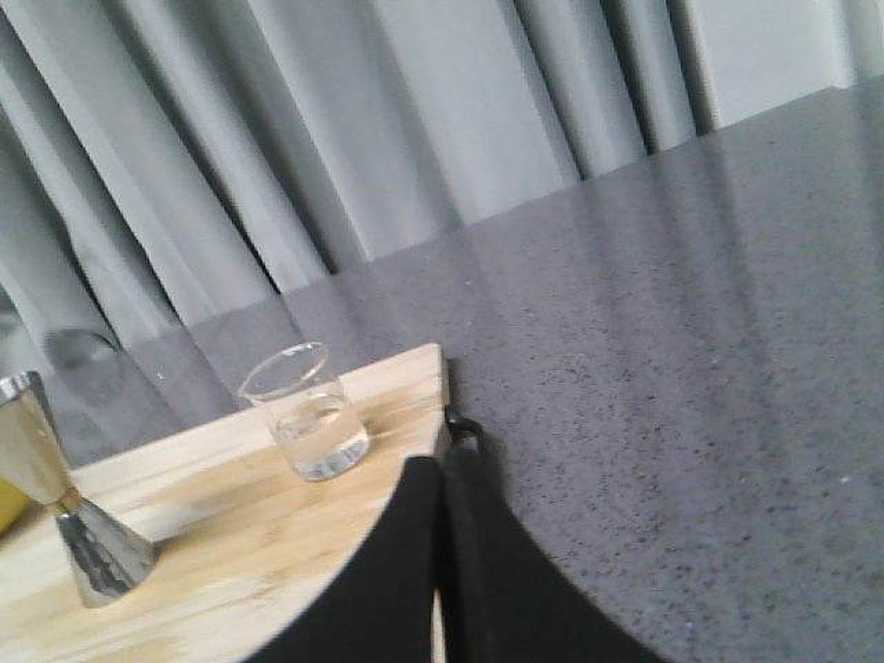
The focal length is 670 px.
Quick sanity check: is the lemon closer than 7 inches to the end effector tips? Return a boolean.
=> False
